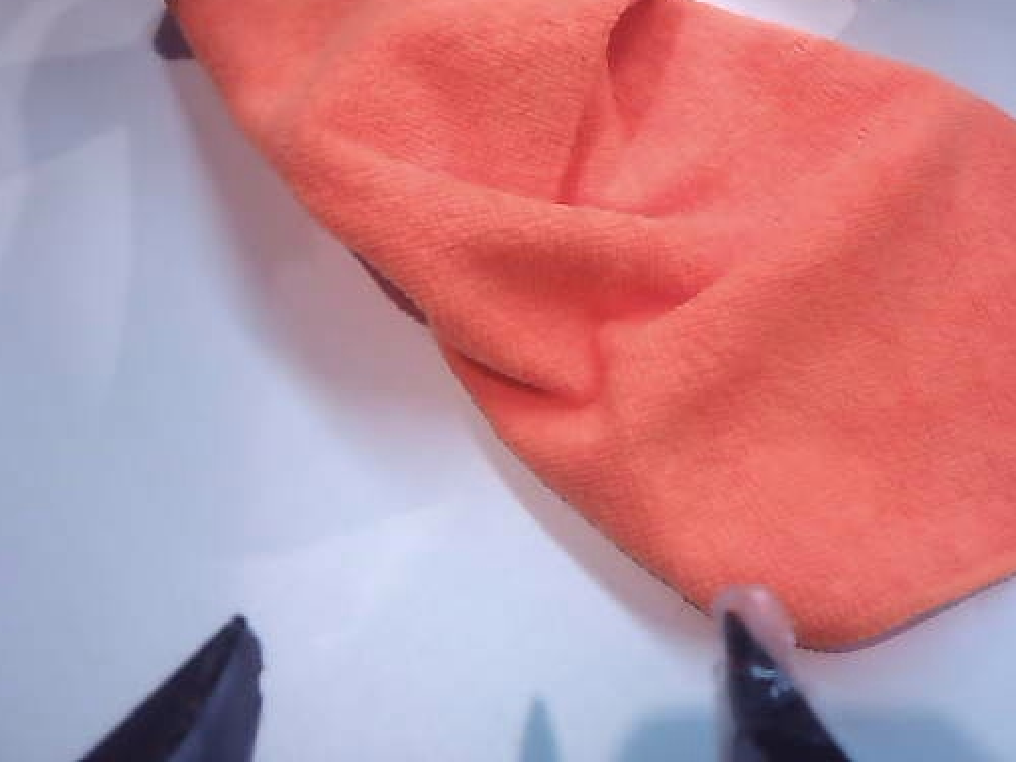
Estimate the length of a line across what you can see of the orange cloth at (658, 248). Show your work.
Real span ~ 14.6 cm
Edge pixels: (477, 402), (883, 59)
Span in pixels = sqrt((883 - 477)**2 + (402 - 59)**2) = 531 px
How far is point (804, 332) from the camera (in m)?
0.218
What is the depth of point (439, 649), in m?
0.210
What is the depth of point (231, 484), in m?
0.228
